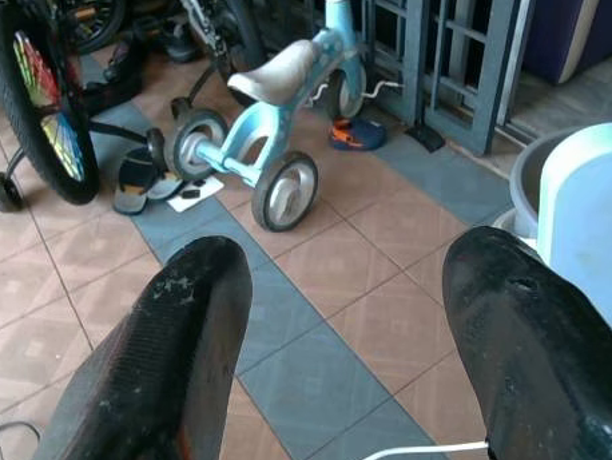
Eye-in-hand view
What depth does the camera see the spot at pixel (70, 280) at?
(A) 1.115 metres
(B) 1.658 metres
A
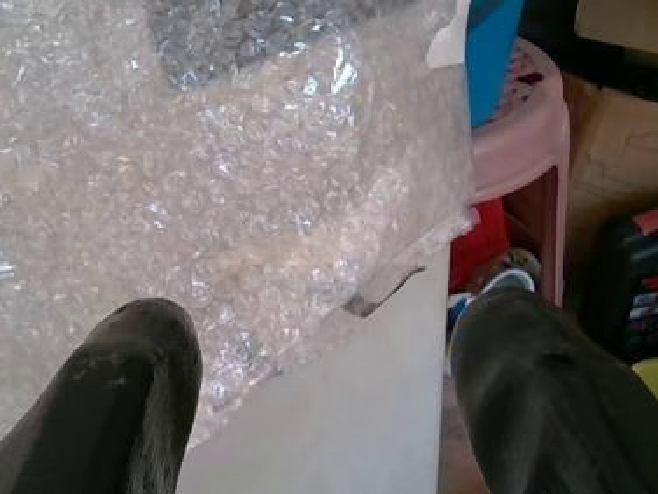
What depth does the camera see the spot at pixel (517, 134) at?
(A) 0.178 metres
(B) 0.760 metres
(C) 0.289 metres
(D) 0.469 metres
B
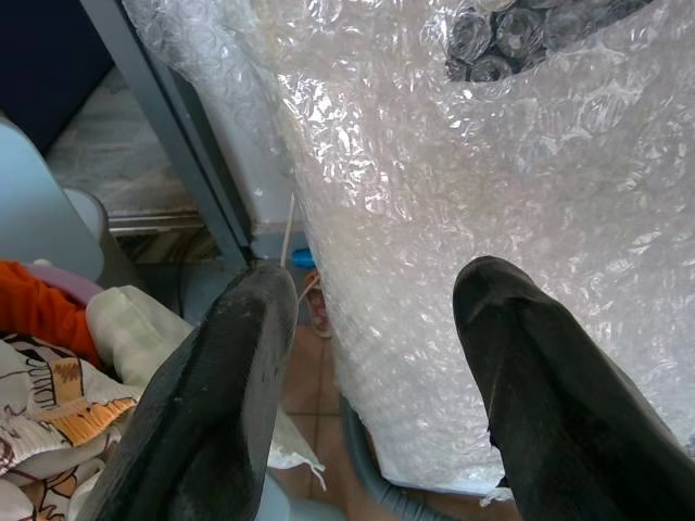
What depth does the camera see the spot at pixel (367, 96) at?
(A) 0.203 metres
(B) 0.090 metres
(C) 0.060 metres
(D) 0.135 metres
D
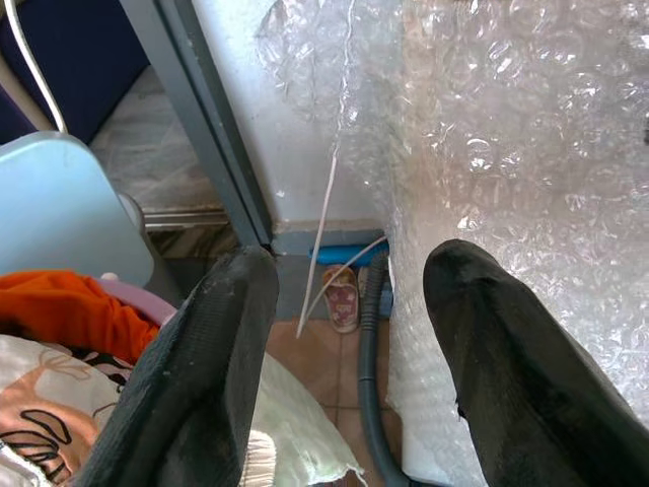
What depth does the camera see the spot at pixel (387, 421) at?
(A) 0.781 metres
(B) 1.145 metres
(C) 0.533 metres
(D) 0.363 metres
A
